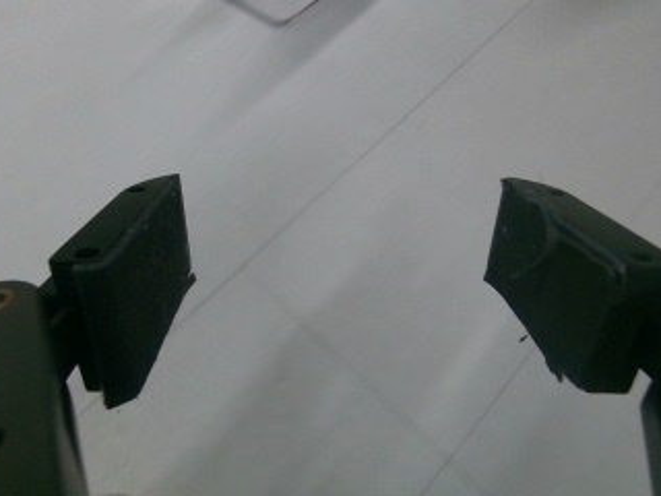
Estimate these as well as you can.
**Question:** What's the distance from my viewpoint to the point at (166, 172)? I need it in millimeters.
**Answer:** 186 millimeters.

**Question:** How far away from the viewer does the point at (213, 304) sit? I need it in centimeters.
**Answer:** 15.7 centimeters.

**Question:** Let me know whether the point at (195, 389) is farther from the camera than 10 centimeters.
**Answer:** Yes.

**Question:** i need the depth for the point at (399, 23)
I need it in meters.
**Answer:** 0.217 meters.

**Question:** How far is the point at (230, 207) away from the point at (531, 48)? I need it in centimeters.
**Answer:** 15.2 centimeters.

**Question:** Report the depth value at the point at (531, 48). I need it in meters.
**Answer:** 0.204 meters.

